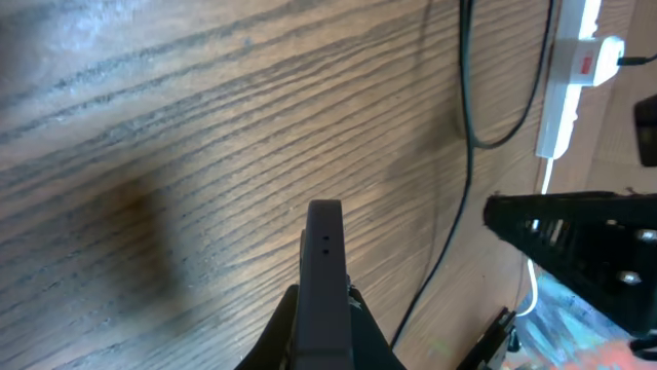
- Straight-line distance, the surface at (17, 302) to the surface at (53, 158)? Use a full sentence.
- The surface at (53, 158) lies at a distance from the surface at (17, 302) of about 5.3 centimeters.
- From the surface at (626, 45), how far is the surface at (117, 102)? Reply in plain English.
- Straight-line distance, the surface at (626, 45) to the surface at (117, 102): 85.8 centimeters.
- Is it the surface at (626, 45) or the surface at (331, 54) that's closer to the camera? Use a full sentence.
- The surface at (626, 45) and the surface at (331, 54) differ in depth, and the closer of them is the surface at (331, 54).
